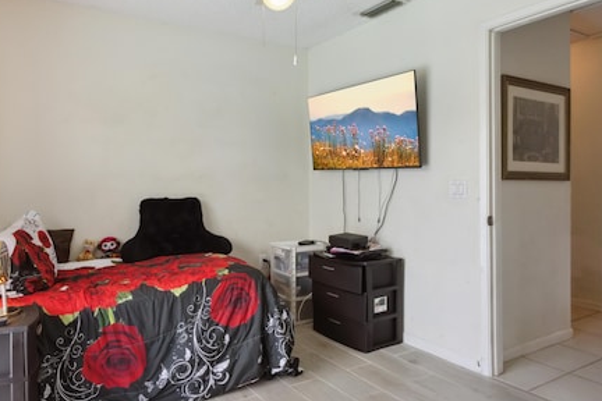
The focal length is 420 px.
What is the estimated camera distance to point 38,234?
253cm

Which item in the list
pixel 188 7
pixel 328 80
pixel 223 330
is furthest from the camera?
pixel 328 80

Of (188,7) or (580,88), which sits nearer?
(188,7)

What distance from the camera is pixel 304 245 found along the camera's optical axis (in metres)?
3.78

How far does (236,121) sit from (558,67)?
2.54m

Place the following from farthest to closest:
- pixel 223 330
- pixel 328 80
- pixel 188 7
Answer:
pixel 328 80
pixel 188 7
pixel 223 330

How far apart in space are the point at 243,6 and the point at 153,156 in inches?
54.2

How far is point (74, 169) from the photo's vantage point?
3012mm

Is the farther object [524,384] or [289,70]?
[289,70]

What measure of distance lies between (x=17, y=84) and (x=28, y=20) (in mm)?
477

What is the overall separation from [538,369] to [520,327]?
1.01 ft

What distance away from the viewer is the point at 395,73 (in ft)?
11.1

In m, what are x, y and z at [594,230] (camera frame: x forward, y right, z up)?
(4.41, 2.73, -0.27)

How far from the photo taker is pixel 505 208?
10.2 ft

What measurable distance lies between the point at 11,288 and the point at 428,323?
8.94 feet

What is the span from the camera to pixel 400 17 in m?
3.32

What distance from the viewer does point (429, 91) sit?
315 centimetres

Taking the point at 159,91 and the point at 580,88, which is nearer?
the point at 159,91

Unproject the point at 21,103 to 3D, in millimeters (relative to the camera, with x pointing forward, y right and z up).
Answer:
(2784, -2003, 694)

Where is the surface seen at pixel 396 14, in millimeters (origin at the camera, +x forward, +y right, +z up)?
(3344, 714, 1434)

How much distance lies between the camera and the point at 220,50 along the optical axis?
3.70 m

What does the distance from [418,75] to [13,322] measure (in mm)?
2947

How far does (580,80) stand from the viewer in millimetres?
4452
